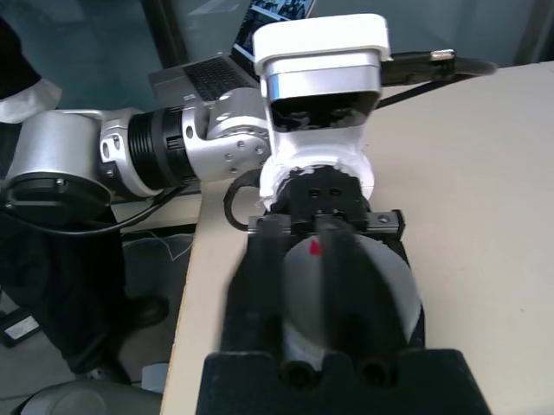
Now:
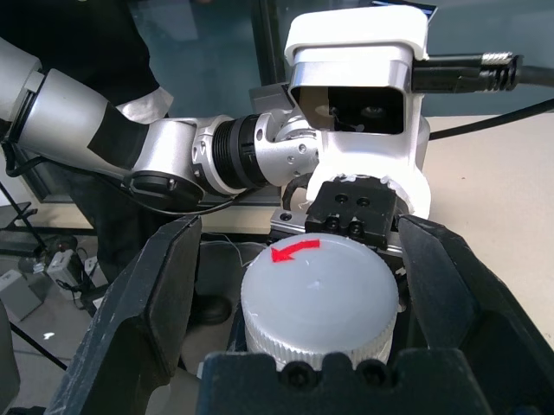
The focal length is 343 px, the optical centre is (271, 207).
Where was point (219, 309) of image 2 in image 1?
[154, 309]
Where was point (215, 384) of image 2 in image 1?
on the gripper
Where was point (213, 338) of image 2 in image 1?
[154, 340]
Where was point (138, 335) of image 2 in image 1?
on the gripper
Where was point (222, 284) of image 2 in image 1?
[154, 284]
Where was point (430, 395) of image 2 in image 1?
on the gripper
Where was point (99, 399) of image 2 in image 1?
on the gripper
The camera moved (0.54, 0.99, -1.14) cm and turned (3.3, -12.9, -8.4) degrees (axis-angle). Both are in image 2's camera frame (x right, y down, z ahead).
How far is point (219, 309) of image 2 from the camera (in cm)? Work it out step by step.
Same point in image 1: (154, 309)
Lens distortion: small
Corrected for the turn = (154, 309) rotated by (-3.3, 12.9, 8.4) degrees = (220, 313)
Shift in y = 313 − 309 = 4 px, too small to triangulate
Depth ≈ 99.5 cm
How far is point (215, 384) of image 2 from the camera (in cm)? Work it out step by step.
Same point in image 1: it moves with the camera, so can't triangulate
Depth ≈ 5.9 cm
